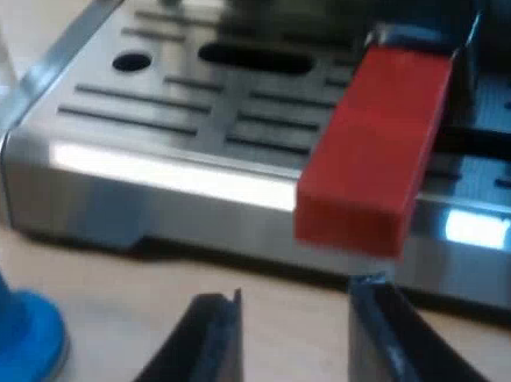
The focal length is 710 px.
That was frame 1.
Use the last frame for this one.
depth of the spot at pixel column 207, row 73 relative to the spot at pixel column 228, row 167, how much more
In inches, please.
1.8
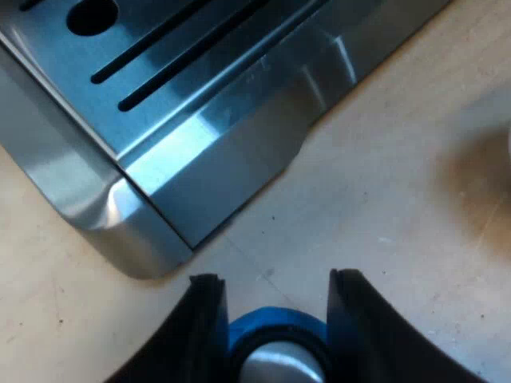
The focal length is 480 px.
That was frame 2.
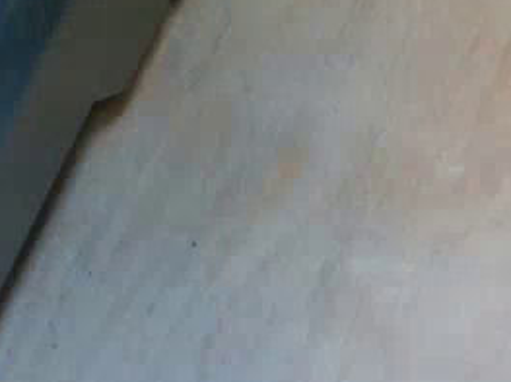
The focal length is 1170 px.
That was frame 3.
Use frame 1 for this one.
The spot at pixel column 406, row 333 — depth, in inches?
3.5
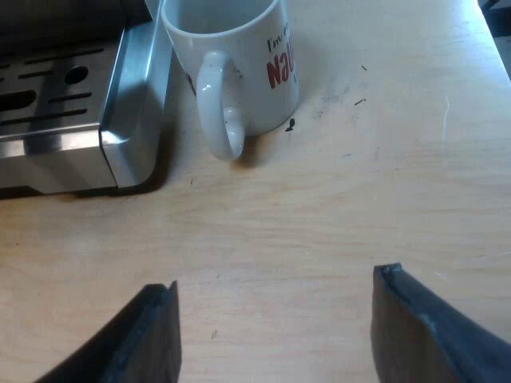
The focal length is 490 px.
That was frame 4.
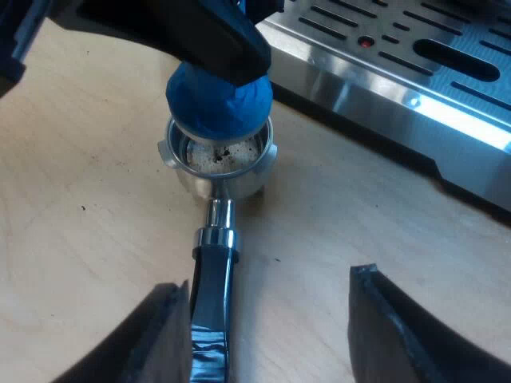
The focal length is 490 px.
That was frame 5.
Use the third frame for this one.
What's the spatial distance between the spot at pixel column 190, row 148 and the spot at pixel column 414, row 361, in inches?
3.2
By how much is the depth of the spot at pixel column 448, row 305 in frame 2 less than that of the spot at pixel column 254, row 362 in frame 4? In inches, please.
3.9
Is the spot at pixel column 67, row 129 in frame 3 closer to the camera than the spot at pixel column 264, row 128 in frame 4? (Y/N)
Y
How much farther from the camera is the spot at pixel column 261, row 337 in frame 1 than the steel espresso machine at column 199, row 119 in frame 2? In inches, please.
5.5
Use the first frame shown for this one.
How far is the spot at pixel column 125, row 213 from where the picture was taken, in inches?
11.9
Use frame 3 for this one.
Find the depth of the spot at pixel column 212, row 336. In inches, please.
11.5
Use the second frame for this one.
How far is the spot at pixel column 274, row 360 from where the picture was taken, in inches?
3.9
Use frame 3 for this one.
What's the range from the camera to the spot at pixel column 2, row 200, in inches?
10.5
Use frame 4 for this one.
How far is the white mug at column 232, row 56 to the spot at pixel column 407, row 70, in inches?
6.0
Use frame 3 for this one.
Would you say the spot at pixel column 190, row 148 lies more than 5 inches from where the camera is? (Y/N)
Y
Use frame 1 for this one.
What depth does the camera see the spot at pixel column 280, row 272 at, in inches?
12.5
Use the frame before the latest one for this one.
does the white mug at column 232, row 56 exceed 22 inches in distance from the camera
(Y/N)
N
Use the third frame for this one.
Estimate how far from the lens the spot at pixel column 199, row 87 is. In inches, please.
12.5
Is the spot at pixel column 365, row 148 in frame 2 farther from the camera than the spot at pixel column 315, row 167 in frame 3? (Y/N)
N
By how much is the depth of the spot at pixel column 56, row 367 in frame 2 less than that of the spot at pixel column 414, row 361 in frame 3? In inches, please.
4.0
